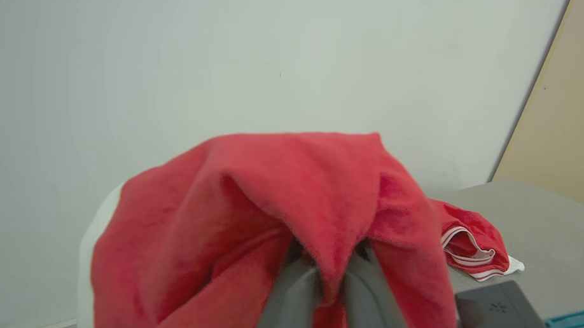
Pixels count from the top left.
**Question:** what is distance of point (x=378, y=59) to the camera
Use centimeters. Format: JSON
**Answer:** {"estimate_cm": 85.5}

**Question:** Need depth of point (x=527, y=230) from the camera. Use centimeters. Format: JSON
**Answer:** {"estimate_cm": 66.2}

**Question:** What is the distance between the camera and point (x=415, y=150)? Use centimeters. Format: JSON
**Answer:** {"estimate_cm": 111.9}

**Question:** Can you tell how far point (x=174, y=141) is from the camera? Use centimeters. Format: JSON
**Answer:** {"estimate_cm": 63.6}

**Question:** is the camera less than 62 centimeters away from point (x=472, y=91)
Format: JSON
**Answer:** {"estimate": false}

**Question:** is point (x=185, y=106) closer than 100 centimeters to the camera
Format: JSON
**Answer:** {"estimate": true}

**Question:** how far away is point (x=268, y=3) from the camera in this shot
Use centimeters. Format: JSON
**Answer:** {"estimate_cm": 64.4}

